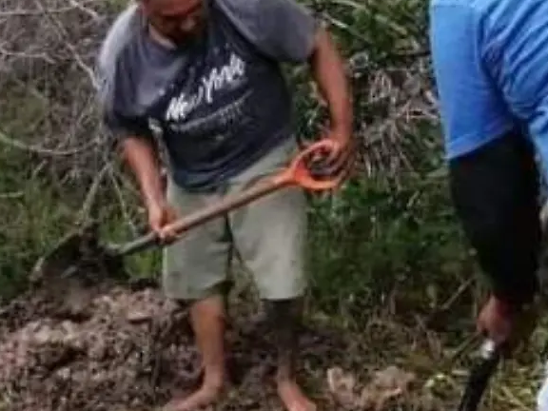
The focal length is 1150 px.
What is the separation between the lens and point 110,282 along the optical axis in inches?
167

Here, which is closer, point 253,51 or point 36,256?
point 253,51

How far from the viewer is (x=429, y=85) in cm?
371

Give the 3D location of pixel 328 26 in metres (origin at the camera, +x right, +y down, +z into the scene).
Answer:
(0.17, -0.56, 3.65)

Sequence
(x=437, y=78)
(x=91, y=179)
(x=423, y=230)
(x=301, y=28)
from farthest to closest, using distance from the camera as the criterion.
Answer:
(x=91, y=179)
(x=423, y=230)
(x=301, y=28)
(x=437, y=78)

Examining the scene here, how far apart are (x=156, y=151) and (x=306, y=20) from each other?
1.93 feet

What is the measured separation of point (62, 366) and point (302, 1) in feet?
4.64

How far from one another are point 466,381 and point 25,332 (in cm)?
151

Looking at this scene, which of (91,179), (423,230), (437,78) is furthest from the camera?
(91,179)

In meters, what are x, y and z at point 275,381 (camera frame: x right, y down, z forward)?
(0.00, 0.56, 3.62)

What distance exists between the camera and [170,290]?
140 inches

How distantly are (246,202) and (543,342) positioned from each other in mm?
1038

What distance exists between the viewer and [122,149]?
3.61 metres

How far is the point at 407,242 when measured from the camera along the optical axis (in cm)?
383

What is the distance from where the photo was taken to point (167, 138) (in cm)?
335

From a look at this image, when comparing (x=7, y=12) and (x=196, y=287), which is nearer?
(x=196, y=287)

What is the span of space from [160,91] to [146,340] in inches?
38.7

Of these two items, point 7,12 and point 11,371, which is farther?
point 7,12

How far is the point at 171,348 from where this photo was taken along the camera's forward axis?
379 centimetres

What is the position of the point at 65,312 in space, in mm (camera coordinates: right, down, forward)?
(-757, 387, 4091)

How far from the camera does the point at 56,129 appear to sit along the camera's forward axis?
4.98 metres

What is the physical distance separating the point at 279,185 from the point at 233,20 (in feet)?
1.53

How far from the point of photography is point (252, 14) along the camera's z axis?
3147 mm
